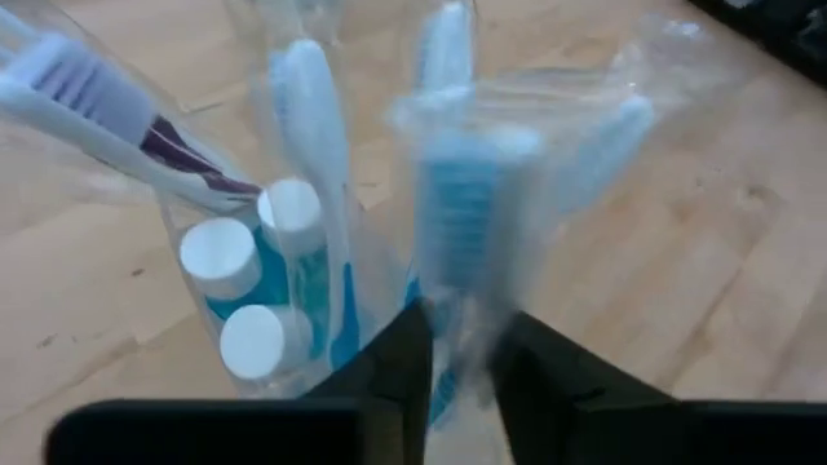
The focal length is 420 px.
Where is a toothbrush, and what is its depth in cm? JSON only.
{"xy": [67, 92], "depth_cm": 7.0}
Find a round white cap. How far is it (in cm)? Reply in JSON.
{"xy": [216, 251], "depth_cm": 13.3}
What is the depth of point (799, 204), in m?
0.339
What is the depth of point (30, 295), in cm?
20.6
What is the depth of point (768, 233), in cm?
31.6
